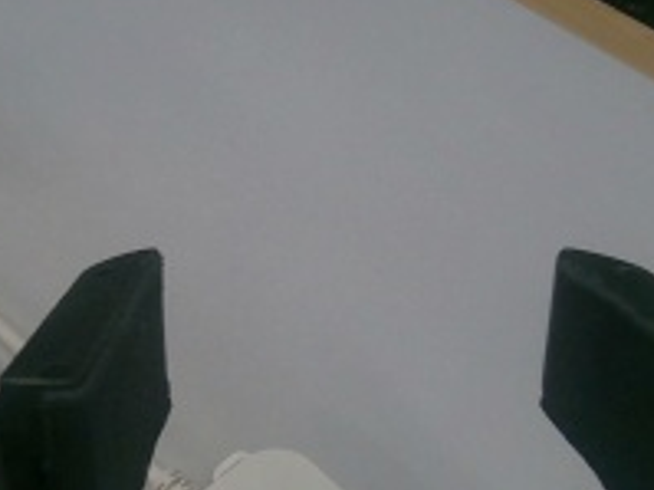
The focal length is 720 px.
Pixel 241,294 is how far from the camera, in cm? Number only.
30.1
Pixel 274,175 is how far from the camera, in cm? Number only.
35.7
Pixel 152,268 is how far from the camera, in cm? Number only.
9.5
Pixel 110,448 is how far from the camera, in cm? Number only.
7.2
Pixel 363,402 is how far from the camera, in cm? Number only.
27.2
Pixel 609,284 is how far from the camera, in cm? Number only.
9.0
